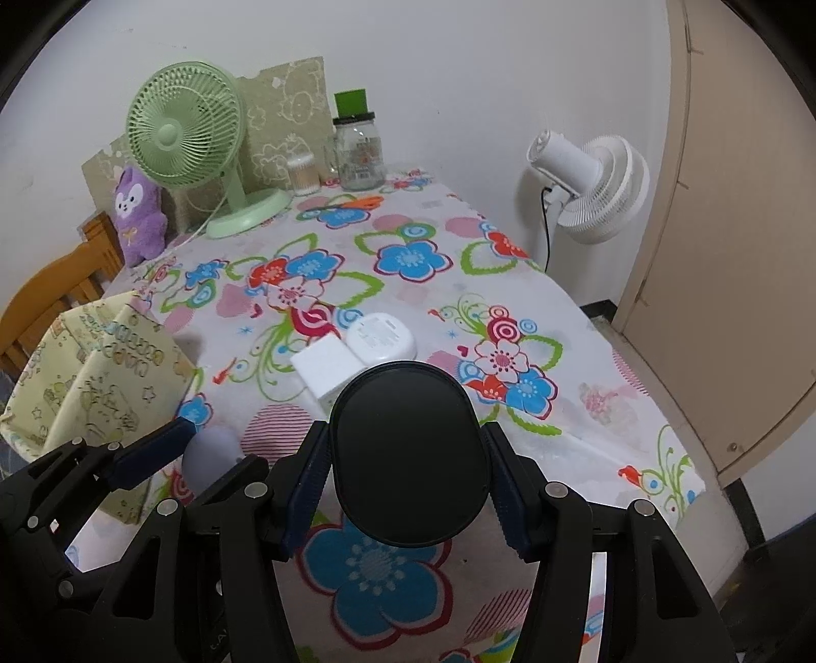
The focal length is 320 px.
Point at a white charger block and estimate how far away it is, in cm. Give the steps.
Location: (324, 364)
Edges: (307, 386), (353, 353)
Apparent size = sqrt((353 - 307)^2 + (386 - 353)^2) = 57 px
Actual size ≈ 3.8 cm
Depth = focal length * actual size / apparent size = 320 * 3.8 / 57 = 21.3 cm
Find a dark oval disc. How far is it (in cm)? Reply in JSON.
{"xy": [409, 454], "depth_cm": 10.5}
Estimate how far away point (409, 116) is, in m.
0.53
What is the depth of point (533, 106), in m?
0.54
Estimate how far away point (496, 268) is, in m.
0.30
